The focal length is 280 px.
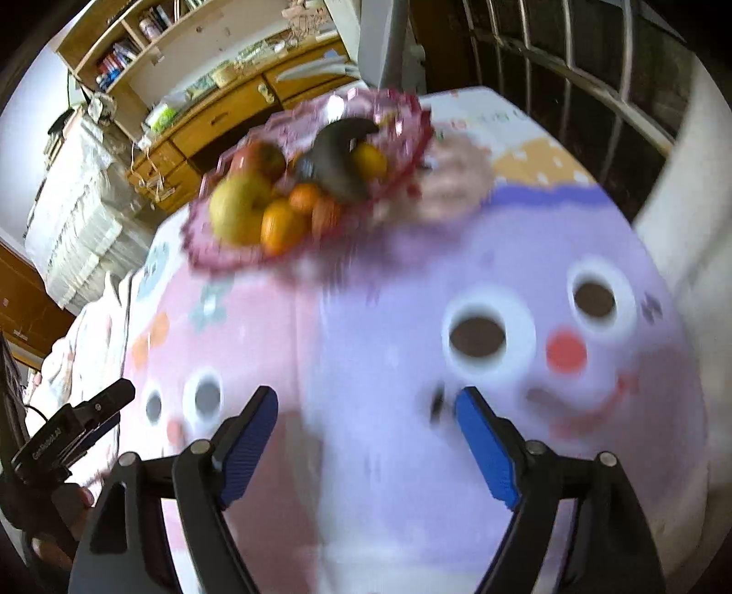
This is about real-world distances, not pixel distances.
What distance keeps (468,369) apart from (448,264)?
3.29 inches

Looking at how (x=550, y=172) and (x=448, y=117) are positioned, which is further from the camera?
(x=448, y=117)

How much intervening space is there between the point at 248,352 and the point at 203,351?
0.225ft

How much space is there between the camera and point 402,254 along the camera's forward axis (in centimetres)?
22.8

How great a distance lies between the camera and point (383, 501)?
0.157 metres

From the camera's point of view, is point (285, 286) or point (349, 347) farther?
point (285, 286)

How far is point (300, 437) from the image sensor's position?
19.3 cm

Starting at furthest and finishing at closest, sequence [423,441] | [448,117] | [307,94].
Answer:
[307,94] > [448,117] > [423,441]

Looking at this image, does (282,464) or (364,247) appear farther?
(364,247)

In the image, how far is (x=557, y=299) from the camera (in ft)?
0.564

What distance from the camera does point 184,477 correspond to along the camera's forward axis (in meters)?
0.056

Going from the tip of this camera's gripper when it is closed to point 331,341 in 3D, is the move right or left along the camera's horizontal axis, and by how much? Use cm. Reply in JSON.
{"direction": "left", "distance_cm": 2.9}

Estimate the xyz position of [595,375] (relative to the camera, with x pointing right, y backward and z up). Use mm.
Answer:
(157, -143, -42)

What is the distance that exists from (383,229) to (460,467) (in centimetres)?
20.3

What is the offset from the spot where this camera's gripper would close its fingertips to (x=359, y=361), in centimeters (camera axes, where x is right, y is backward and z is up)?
(-0.7, -7.4, 0.2)

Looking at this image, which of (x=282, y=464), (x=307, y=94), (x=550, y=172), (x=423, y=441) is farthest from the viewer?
(x=307, y=94)

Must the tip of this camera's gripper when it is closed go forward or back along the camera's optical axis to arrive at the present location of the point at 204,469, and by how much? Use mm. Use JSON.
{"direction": "back", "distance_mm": 67}

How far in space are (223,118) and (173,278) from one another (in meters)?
0.926

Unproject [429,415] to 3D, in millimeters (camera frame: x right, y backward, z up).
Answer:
(41, -173, -66)

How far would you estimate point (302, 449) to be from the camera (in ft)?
0.620

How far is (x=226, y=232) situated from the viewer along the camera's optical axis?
208 millimetres

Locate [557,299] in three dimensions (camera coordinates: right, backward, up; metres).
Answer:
(0.140, -0.172, 0.011)

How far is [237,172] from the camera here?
24.9 centimetres

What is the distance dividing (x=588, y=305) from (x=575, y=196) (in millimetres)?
117

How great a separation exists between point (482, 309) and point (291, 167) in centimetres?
24.7

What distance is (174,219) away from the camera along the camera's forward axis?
42.7 centimetres

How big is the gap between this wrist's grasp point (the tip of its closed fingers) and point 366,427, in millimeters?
67
